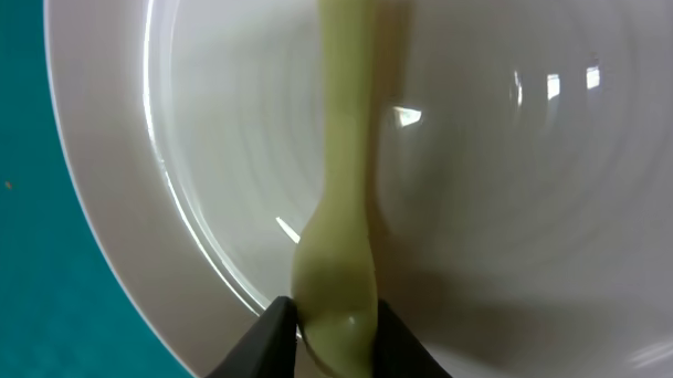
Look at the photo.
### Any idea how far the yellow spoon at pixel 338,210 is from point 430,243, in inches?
0.9 in.

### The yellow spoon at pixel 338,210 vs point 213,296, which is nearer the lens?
The yellow spoon at pixel 338,210.

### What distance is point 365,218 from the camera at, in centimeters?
8.8 cm.

